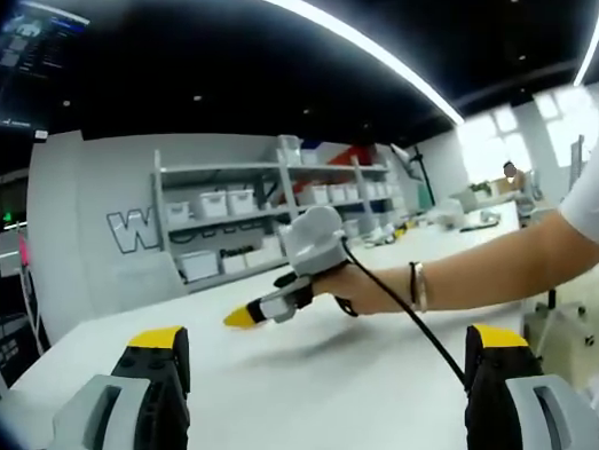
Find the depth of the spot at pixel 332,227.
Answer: Relative to the camera, the spot at pixel 332,227 sits at a depth of 11.0 in.
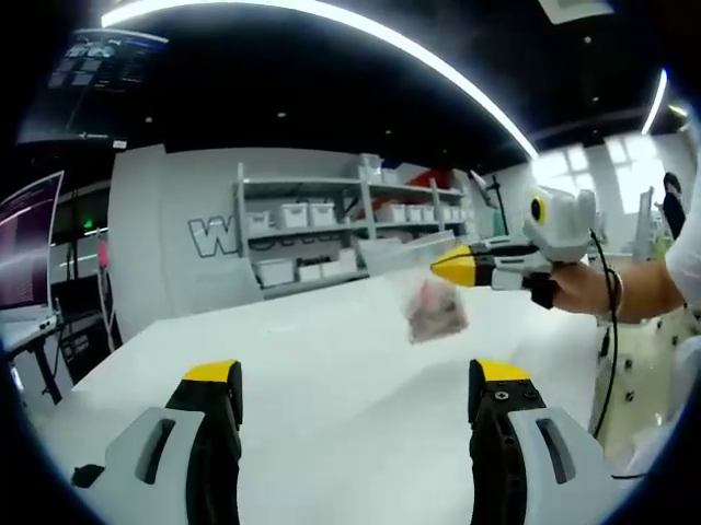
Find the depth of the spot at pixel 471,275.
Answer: Relative to the camera, the spot at pixel 471,275 sits at a depth of 8.2 in.
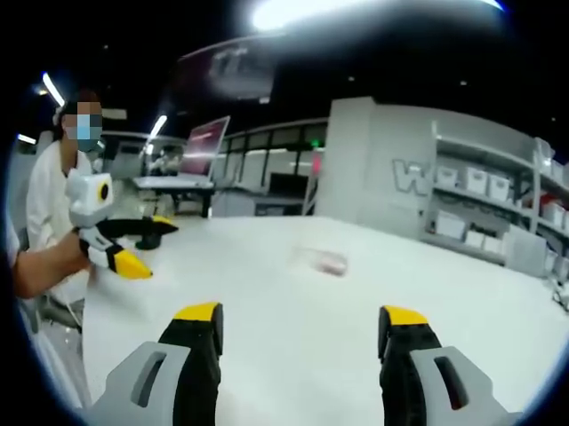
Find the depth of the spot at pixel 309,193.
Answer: Relative to the camera, the spot at pixel 309,193 sits at a depth of 94.1 in.
